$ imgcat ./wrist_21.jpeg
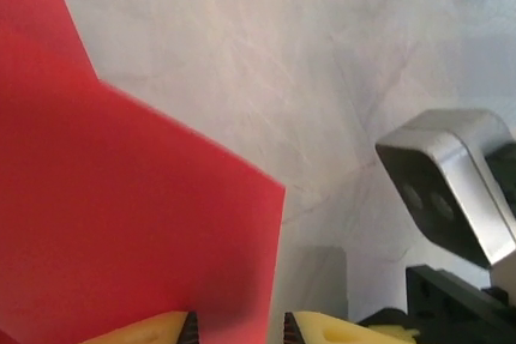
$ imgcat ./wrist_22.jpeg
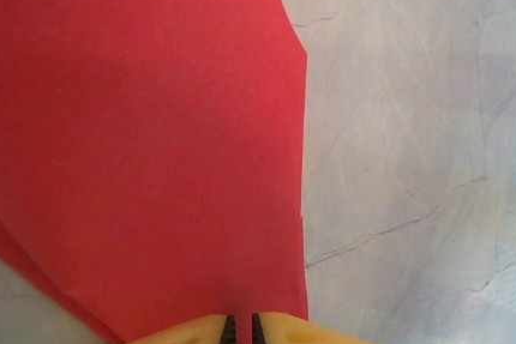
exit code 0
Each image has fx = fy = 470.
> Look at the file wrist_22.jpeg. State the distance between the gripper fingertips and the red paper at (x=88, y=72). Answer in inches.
2.3 inches
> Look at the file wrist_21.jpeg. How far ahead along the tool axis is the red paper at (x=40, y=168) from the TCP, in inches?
0.6 inches
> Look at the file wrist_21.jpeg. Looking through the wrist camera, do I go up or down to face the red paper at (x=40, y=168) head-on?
up
